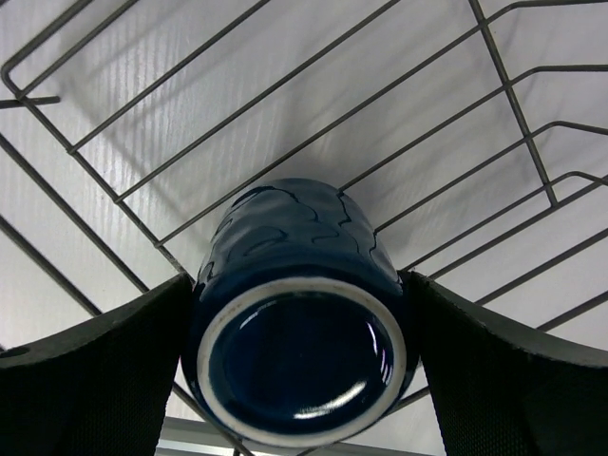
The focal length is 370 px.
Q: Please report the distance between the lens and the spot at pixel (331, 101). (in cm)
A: 19.5 centimeters
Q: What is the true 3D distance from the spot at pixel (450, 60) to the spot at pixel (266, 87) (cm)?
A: 9.7 centimeters
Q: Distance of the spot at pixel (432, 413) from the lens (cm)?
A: 29.2 centimeters
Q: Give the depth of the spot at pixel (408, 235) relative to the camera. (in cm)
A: 22.9 centimeters
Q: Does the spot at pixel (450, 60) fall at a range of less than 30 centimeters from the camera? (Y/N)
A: Y
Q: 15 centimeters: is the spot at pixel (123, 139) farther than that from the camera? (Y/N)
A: Y
